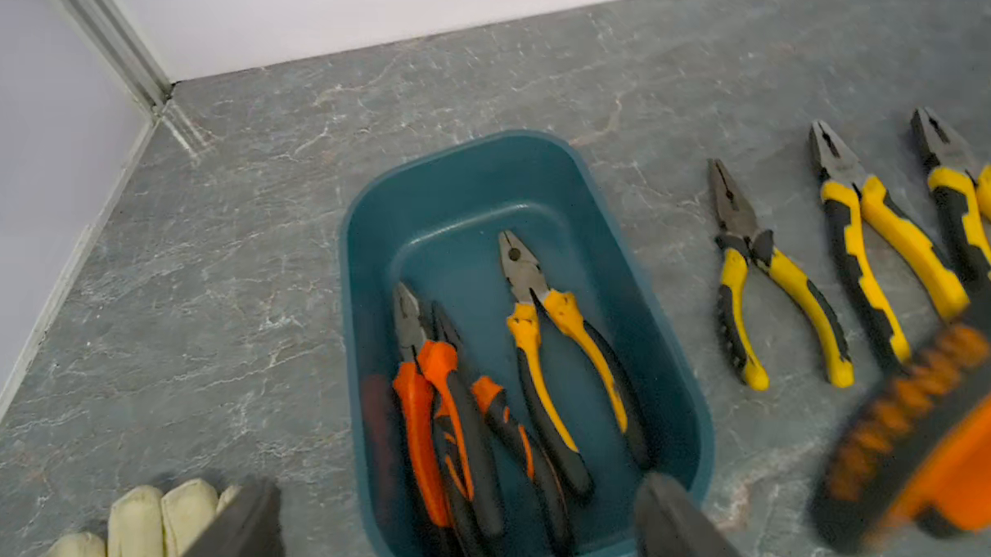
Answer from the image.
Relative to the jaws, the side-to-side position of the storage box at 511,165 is 1.9 inches right.
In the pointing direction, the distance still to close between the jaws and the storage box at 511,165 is 11.9 inches.
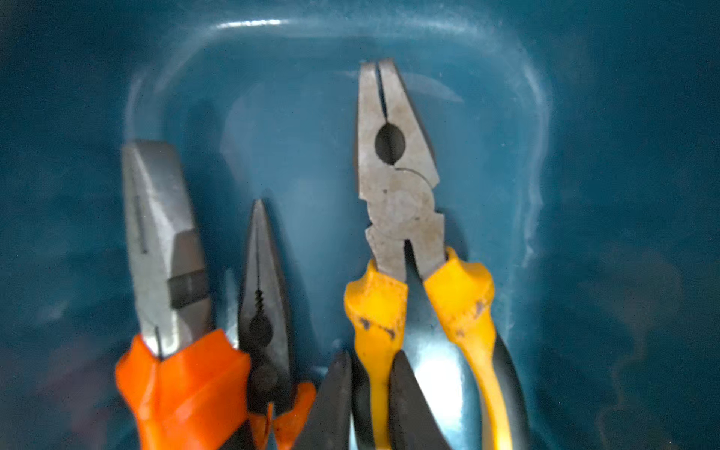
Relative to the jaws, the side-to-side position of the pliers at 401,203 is 0.5 inches right.
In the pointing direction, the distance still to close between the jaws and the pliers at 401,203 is 0.4 inches.
